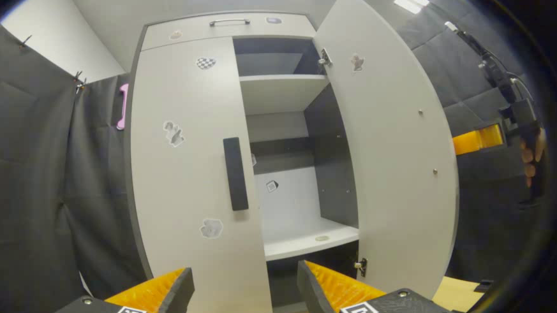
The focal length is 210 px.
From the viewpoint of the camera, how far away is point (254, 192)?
0.44 metres

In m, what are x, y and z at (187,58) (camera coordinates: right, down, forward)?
(-0.239, -0.320, 0.472)

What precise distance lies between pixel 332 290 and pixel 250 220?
0.35m

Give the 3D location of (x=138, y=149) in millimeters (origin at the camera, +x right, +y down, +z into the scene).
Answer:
(-324, -23, 397)

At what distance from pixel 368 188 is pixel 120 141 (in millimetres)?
1262

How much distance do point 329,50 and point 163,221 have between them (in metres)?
0.65

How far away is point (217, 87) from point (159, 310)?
51.6 cm

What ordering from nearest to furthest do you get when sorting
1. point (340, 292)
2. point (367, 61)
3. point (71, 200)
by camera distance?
1. point (340, 292)
2. point (367, 61)
3. point (71, 200)

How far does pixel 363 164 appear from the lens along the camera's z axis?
0.46m

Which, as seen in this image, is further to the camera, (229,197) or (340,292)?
(229,197)

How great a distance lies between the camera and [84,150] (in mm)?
802

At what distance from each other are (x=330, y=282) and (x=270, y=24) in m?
0.73

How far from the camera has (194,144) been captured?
0.43 metres

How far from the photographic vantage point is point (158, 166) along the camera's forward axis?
15.90 inches

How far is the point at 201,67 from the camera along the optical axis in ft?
1.56

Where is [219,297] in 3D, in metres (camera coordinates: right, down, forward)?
(-0.125, 0.393, 0.373)

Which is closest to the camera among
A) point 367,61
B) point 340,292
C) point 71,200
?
point 340,292

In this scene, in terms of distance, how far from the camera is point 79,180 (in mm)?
739

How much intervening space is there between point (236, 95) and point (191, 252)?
44.5 centimetres

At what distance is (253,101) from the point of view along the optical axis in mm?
635

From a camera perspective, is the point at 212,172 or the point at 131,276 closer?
the point at 212,172

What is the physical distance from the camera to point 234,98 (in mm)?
481
